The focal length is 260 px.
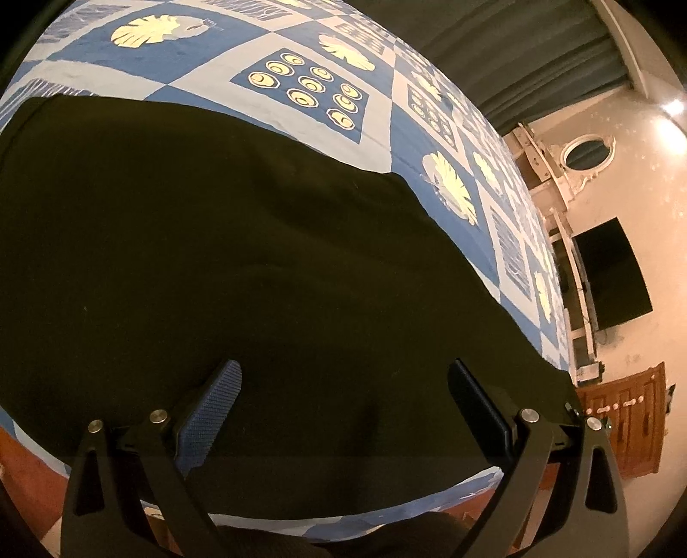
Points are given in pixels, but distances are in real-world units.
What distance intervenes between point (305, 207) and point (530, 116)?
3.69 metres

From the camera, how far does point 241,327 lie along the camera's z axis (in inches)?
4.60

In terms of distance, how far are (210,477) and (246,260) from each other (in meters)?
0.11

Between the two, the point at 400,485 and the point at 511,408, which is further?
the point at 400,485

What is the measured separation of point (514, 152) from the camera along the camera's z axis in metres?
2.23

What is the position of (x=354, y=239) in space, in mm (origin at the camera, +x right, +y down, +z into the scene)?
(7, -30, 169)

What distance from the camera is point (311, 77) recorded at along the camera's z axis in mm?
247

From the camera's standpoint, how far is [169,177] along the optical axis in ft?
0.36

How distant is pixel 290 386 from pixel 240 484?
58 mm

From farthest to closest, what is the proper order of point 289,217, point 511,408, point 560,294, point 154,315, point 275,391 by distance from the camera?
point 560,294 → point 289,217 → point 275,391 → point 154,315 → point 511,408

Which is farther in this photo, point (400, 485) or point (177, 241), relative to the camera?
point (400, 485)

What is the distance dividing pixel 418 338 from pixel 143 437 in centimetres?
16.5

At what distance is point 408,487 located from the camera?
0.13 metres

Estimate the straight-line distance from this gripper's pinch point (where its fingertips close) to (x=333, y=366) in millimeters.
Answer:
13

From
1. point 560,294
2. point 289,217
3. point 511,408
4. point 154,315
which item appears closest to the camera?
point 511,408

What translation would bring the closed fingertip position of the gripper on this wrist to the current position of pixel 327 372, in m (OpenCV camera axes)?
(-0.009, 0.012, 0.005)

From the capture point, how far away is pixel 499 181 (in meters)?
0.62

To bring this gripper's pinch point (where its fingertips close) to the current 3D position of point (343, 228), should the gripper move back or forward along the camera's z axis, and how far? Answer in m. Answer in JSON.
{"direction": "forward", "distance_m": 0.035}

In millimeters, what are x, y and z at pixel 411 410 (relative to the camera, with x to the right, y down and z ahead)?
(43, 79, 150)

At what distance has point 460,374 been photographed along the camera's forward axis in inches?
3.86

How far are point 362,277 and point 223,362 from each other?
0.320 ft

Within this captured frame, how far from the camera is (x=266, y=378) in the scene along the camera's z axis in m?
0.12

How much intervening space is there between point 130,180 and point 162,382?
103 mm

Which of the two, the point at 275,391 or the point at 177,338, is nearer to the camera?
the point at 177,338

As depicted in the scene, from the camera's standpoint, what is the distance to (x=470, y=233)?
331 mm

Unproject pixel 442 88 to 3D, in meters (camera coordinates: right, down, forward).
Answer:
(0.385, -0.779, 0.760)

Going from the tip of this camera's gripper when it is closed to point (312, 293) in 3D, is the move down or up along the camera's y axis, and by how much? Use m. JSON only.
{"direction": "up", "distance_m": 0.031}
